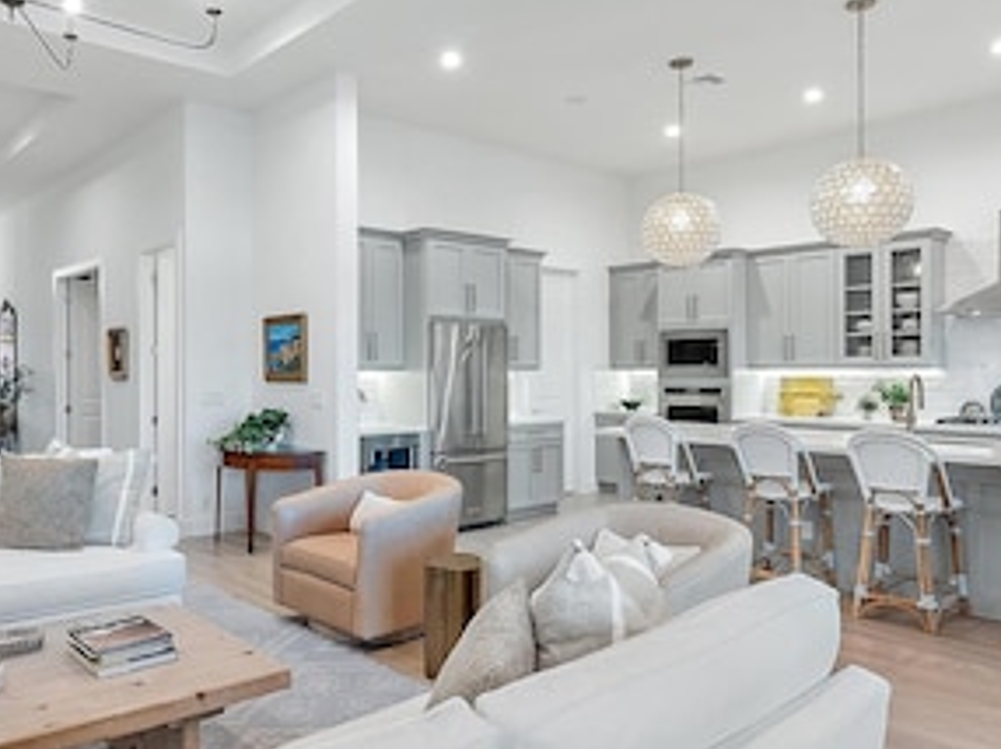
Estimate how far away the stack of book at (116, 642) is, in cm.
255.3
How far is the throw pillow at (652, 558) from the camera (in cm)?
233.9
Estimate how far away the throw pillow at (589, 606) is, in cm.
179.5
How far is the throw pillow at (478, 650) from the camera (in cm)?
167.6
